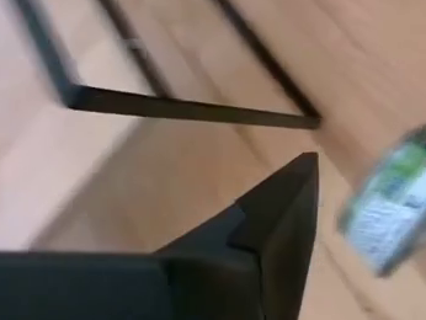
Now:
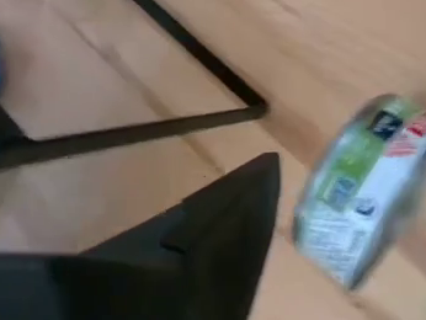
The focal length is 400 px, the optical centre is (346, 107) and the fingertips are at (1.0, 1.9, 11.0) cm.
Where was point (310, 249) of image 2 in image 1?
[356, 233]
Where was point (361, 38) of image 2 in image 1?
[412, 78]
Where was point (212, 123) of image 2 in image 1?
[272, 123]
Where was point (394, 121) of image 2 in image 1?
out of view
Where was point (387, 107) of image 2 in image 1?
out of view
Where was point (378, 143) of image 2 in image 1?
out of view
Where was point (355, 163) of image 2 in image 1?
[406, 168]
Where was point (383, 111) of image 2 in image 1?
out of view
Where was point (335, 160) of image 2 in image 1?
[390, 164]
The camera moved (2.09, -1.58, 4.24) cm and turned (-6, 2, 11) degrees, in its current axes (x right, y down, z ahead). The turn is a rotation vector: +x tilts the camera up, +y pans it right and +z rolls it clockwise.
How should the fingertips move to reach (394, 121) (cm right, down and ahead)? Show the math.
Match in image 1: out of view, so can't triangulate
Depth ~ 16.2 cm
Right of the camera = (x - centre x) * depth / focal length = (394 - 346) * 16.2 / 400 = 1.9 cm
Down from the camera = (y - centre y) * depth / focal length = (121 - 107) * 16.2 / 400 = 0.6 cm
From the fingertips = (right, down, depth) - fingertips = (1.9, 0.6, 16.2) - (1.0, 1.9, 11.0) = (0.9, -1.3, 5.2) cm
If I closed now, would that point be between the fingertips? no
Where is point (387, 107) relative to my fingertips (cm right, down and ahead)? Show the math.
Match in image 1: out of view, so can't triangulate
Depth ~ 16.8 cm
Right of the camera = (x - centre x) * depth / focal length = (387 - 346) * 16.8 / 400 = 1.7 cm
Down from the camera = (y - centre y) * depth / focal length = (107 - 107) * 16.8 / 400 = 0.0 cm
From the fingertips = (right, down, depth) - fingertips = (1.7, 0.0, 16.8) - (1.0, 1.9, 11.0) = (0.7, -1.9, 5.8) cm
If I closed now, would that point be between the fingertips? no
